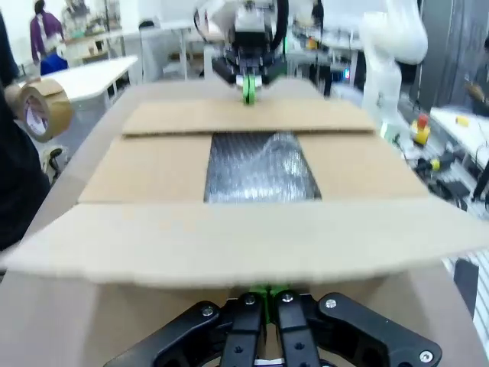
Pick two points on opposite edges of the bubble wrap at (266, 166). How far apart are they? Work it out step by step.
Physical size ~ 10.4 cm
Edge pixels: (208, 168), (308, 165)
Size in pixels = sqrt((308 - 208)**2 + (168 - 165)**2) = 100 px
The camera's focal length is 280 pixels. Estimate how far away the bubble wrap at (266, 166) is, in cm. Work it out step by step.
Depth = focal length * physical size / size in pixels = 280 * 10.4 / 100 = 29.1 cm
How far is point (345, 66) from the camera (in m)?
2.741
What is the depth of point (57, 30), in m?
2.799
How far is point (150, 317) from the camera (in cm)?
25.2
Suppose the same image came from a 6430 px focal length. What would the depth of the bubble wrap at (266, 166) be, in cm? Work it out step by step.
Depth = focal length * physical size / size in pixels = 6430 * 10.4 / 100 = 668.7 cm
